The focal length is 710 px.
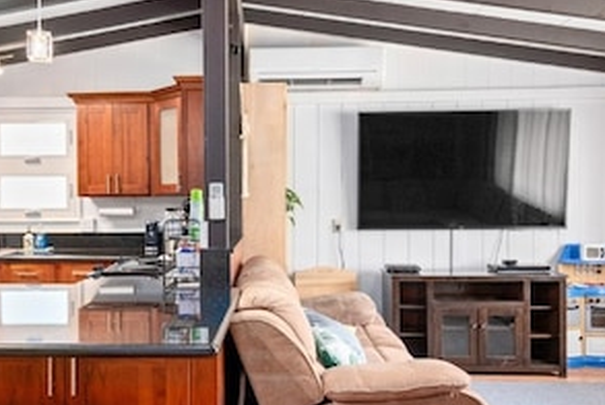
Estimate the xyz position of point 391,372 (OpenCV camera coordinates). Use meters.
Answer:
(0.32, 0.63, 2.63)

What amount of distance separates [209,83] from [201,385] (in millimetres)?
1564

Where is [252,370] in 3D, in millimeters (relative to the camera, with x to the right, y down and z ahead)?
(-187, 622, 2592)

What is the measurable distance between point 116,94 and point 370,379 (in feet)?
13.5

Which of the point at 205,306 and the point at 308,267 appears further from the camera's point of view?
the point at 308,267

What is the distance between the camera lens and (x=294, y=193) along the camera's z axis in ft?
20.2

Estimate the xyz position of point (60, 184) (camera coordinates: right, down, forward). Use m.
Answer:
(-2.18, -0.16, 6.20)

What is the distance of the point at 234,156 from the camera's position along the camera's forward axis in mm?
4069

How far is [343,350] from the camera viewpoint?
3.12 m

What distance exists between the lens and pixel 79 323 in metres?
2.16

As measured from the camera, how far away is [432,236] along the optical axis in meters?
6.20

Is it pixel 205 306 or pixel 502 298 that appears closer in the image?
pixel 205 306

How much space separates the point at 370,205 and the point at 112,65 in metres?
2.64

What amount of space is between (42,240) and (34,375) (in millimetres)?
4266

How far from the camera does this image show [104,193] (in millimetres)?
5940

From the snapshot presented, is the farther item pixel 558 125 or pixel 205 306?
pixel 558 125

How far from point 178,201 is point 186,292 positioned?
3.33m

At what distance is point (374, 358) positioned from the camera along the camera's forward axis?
140 inches

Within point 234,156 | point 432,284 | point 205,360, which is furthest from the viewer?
point 432,284

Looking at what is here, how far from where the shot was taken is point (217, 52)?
3308mm

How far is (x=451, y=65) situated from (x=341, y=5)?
4.53 feet

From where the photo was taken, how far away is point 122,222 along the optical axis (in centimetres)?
626

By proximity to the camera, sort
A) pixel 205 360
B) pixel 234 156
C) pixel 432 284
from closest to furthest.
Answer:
pixel 205 360 → pixel 234 156 → pixel 432 284
